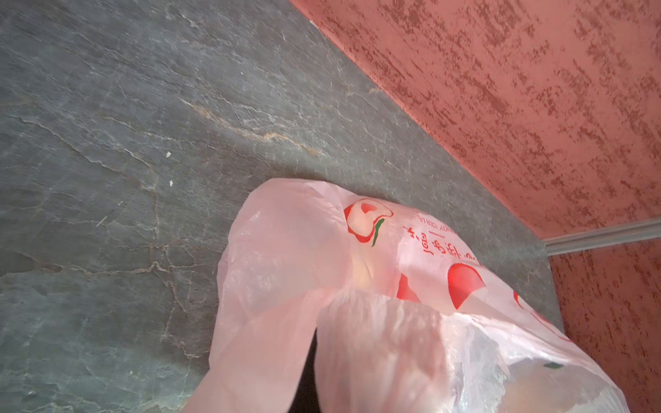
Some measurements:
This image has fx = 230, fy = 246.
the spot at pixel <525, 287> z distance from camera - 53.7 cm
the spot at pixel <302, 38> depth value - 40.7 cm
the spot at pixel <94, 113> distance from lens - 21.0 cm
